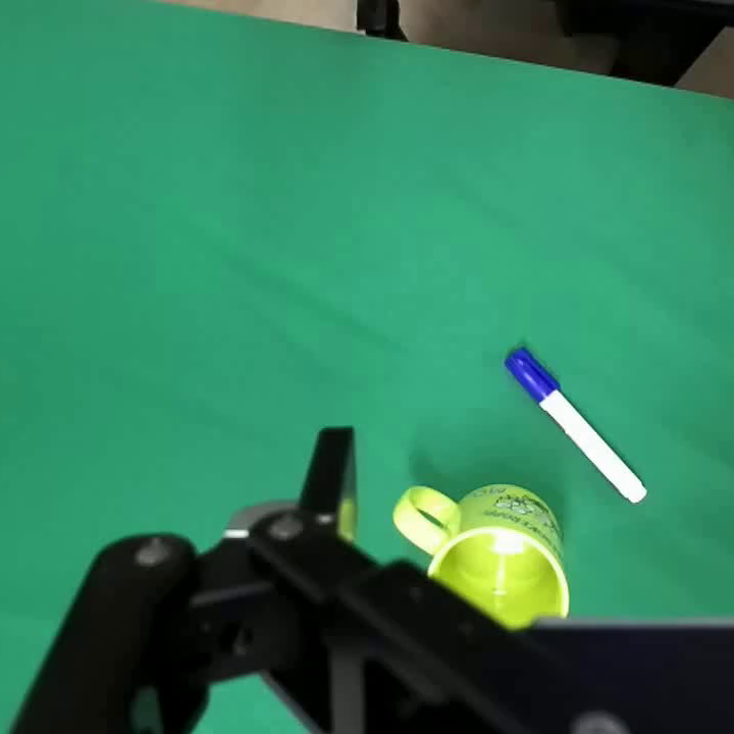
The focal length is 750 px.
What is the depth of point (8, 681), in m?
0.625
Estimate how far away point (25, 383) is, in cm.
57.9
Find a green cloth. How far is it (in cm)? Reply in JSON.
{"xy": [70, 254], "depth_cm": 55.7}
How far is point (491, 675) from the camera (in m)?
0.078
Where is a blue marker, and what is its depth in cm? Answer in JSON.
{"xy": [578, 427], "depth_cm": 50.3}
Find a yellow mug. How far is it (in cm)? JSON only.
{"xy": [505, 561], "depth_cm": 53.4}
